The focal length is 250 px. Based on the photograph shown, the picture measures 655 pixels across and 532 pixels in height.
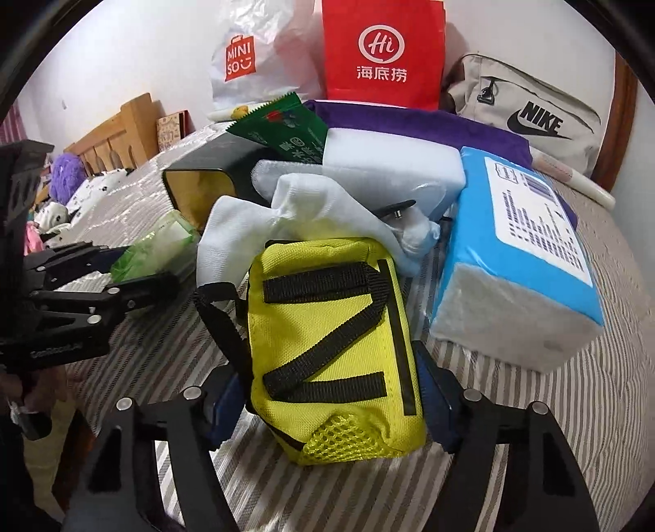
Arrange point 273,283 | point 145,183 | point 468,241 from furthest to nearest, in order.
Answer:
point 145,183, point 273,283, point 468,241

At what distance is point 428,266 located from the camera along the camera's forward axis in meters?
0.161

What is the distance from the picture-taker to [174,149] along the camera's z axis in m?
0.372

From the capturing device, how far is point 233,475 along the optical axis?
0.084 metres

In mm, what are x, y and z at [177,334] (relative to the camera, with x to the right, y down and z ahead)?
(-95, 34, 131)

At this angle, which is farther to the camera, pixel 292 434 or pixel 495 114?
pixel 495 114

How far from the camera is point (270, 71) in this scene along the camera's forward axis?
351 mm

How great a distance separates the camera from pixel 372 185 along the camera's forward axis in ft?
0.400

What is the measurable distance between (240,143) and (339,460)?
203mm

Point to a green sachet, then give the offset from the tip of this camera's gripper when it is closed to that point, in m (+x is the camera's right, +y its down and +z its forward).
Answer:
(286, 127), offset (-0.028, -0.125, -0.003)

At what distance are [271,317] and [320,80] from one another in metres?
0.533

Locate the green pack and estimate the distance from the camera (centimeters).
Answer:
(155, 245), 14.2 centimeters

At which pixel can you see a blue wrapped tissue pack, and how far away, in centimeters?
(520, 262), 8.3 centimeters

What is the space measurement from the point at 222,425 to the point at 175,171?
16.6 cm

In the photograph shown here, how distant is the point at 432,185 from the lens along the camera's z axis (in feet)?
0.388

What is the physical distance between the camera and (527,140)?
25.0 centimetres

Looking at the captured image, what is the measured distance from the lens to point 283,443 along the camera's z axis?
8.6 cm

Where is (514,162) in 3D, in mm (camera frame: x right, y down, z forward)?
(239, -153, 243)

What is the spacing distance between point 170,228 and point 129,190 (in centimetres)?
26.0

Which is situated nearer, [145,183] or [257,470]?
[257,470]
